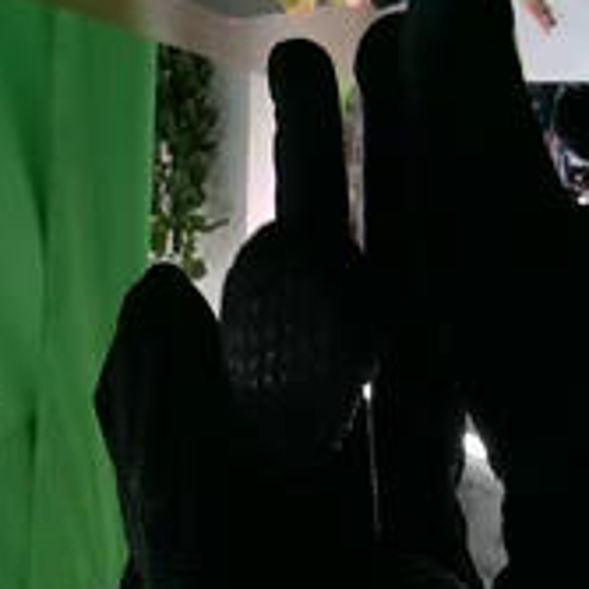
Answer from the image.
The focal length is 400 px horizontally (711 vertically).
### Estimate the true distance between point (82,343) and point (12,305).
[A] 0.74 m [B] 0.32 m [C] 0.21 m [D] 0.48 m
C

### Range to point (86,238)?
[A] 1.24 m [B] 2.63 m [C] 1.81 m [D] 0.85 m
A

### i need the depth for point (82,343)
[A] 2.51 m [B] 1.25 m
B

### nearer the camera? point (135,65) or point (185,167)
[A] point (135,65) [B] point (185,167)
A

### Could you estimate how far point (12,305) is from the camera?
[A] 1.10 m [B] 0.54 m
A

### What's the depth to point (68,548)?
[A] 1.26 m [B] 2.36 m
A

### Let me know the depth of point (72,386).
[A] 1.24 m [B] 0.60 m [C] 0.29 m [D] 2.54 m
A

